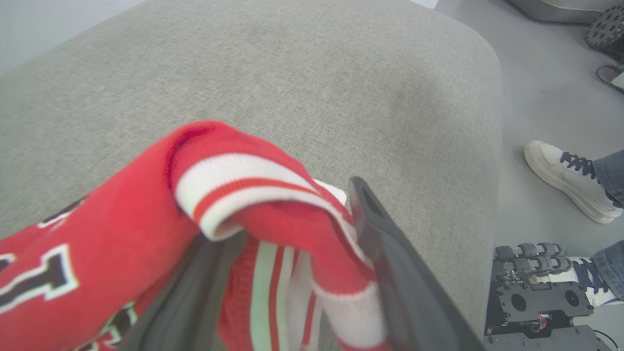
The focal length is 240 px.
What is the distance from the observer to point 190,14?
0.277 metres

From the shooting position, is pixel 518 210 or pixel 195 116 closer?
pixel 195 116

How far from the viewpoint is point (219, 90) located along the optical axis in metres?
0.208

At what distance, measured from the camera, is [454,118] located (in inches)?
9.77

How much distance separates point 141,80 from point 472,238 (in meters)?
0.312

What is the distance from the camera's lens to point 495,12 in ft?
4.055

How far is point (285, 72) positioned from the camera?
0.758 feet

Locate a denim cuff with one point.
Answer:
(608, 171)

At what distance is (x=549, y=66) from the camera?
3.385 ft

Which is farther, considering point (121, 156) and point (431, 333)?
point (121, 156)

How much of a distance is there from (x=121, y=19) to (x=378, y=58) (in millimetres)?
316

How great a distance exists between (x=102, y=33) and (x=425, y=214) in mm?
387

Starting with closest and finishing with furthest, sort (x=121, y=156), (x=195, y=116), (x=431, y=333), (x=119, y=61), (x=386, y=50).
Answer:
(x=431, y=333) < (x=121, y=156) < (x=195, y=116) < (x=119, y=61) < (x=386, y=50)

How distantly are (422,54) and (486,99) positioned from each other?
0.092 meters

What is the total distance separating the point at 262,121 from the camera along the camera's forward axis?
196 millimetres

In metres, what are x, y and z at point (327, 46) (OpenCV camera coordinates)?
(0.017, -0.146, 0.265)

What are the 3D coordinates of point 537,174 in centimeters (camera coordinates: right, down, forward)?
(72.3, -0.2, 74.3)

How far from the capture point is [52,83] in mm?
200
